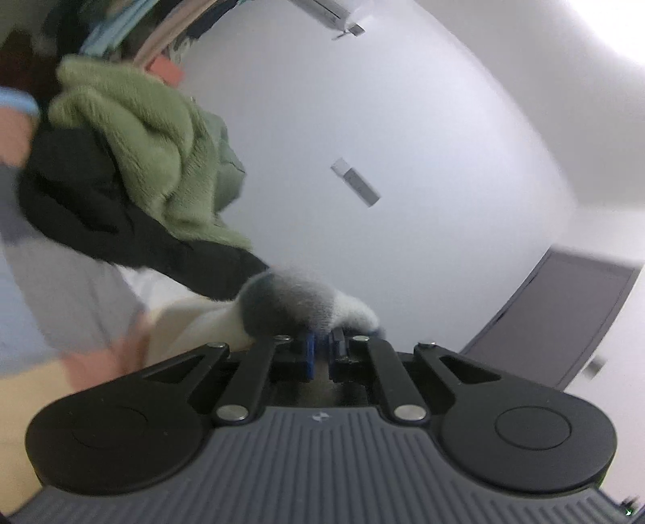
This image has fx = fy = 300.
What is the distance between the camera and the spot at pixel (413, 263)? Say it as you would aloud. Six feet.
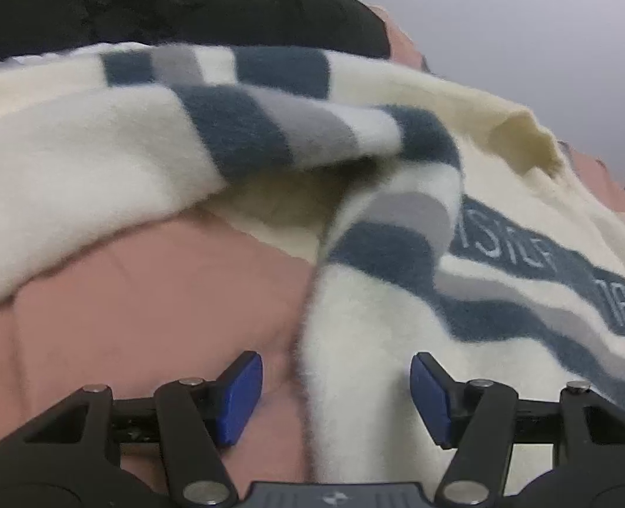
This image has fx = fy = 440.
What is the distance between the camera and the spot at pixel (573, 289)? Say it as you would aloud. One foot.
